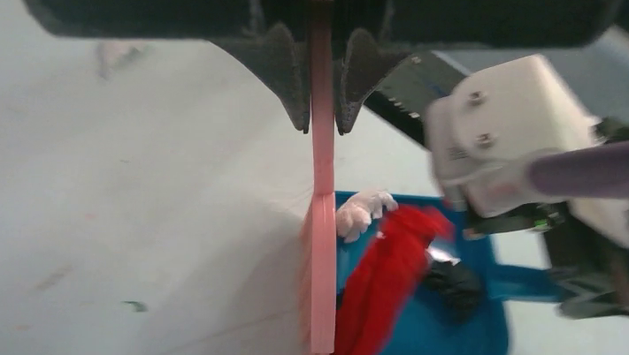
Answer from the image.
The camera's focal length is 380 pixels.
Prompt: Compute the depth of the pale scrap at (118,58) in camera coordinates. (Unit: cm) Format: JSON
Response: {"estimate_cm": 30.1}

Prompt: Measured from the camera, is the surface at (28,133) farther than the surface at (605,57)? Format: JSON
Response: {"estimate": false}

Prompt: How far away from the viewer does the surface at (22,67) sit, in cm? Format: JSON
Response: {"estimate_cm": 27.1}

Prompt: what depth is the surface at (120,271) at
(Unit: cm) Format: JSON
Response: {"estimate_cm": 22.0}

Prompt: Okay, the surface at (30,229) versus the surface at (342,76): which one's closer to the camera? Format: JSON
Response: {"estimate": "surface at (342,76)"}

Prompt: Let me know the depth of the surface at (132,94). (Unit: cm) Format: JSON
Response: {"estimate_cm": 28.8}

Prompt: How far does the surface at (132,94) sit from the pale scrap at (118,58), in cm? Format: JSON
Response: {"estimate_cm": 3.9}

